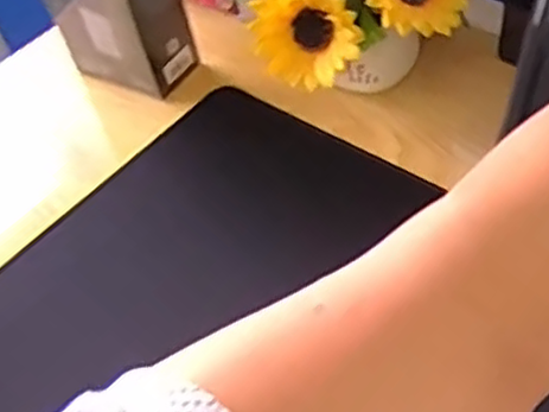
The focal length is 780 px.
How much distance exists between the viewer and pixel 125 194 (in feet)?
2.303

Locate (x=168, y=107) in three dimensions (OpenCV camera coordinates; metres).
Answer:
(-0.093, -0.091, 0.746)

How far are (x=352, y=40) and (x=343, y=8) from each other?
0.090 feet

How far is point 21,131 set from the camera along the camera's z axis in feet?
2.920

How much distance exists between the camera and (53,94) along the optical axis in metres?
0.882

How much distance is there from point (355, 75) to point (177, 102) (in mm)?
169

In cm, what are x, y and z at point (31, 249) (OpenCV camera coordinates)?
(-18.4, 3.2, 67.0)

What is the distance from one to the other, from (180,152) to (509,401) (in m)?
0.526

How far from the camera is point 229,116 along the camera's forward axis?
73.5 cm

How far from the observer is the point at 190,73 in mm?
772

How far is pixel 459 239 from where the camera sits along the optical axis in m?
0.217

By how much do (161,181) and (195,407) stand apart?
52.0 centimetres

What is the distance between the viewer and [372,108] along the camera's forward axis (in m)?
0.758

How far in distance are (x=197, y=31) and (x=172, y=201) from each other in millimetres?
175

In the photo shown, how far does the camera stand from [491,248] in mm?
215

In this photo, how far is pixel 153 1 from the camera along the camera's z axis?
812 millimetres

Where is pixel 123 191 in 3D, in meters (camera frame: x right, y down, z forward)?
(-0.122, -0.014, 0.702)
